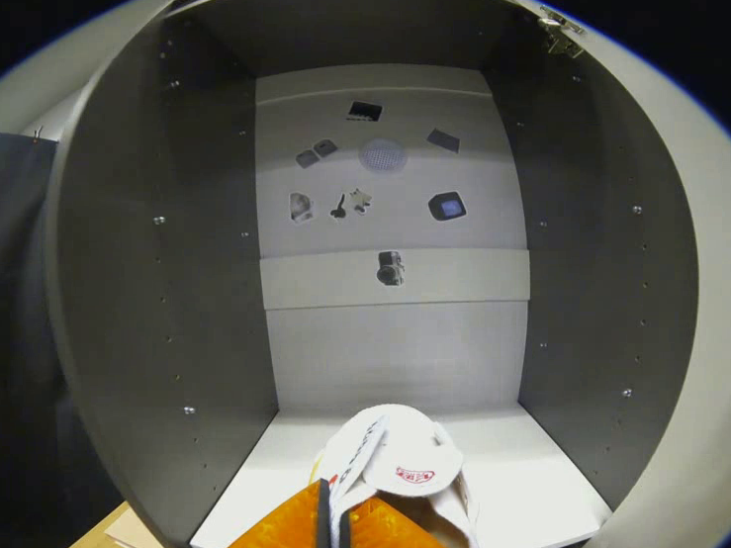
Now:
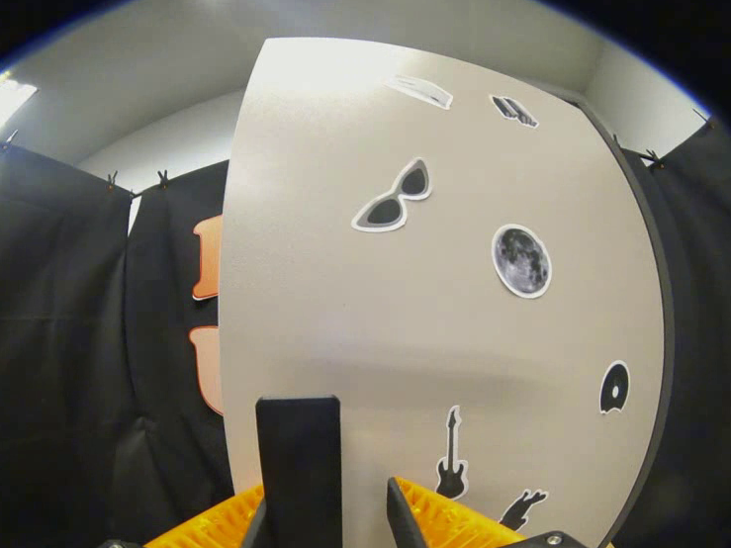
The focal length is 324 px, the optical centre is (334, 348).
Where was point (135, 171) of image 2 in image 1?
[66, 117]
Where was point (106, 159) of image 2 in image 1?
[44, 117]
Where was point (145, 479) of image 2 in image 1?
[90, 441]
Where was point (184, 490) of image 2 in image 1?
hidden
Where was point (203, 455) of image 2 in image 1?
hidden
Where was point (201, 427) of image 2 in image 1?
hidden
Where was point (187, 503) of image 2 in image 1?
hidden
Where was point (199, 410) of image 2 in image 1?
hidden
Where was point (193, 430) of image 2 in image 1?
hidden
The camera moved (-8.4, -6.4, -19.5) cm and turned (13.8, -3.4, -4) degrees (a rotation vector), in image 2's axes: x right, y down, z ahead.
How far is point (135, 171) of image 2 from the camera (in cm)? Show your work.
Match in image 1: (66, 117)
Lens distortion: too large to triangulate
Depth ≈ 116.0 cm
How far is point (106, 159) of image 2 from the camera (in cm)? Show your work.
Match in image 1: (44, 117)
Lens distortion: too large to triangulate
Depth ≈ 128.6 cm
